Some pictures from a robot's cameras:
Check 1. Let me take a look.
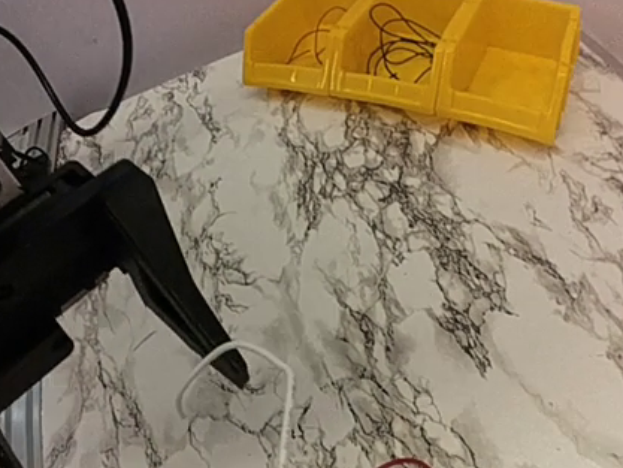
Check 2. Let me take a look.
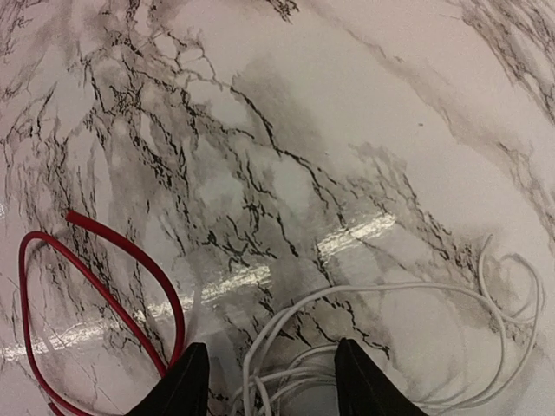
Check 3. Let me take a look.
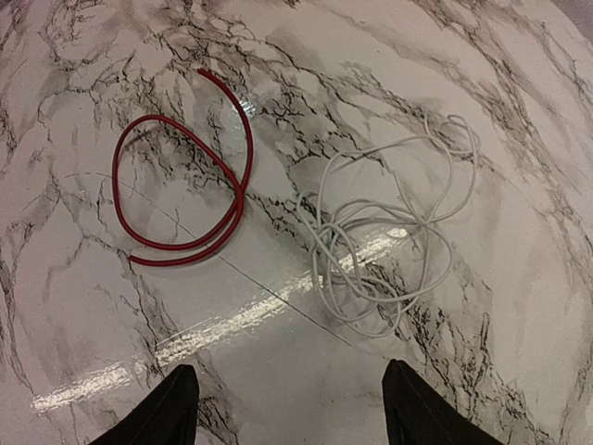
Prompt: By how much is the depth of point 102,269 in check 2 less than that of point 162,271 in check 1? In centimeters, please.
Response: 5.8 cm.

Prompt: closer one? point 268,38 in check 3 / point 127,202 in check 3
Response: Point 127,202 in check 3.

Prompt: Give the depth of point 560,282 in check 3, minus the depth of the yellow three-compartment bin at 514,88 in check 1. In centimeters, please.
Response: -38.0 cm.

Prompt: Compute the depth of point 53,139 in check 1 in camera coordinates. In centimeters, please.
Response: Approximately 70.2 cm.

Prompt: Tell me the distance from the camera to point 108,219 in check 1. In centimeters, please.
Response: Approximately 17.8 cm.

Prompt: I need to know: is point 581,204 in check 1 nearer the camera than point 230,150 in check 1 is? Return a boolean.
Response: True

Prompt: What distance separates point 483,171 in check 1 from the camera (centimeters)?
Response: Approximately 47.4 cm.

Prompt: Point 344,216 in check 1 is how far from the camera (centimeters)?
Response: Approximately 47.9 cm.

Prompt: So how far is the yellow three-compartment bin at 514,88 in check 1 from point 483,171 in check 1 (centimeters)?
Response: Approximately 13.1 cm.

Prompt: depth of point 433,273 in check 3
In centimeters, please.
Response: Approximately 15.9 cm.

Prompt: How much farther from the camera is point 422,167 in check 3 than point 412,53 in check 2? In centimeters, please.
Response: 5.8 cm.

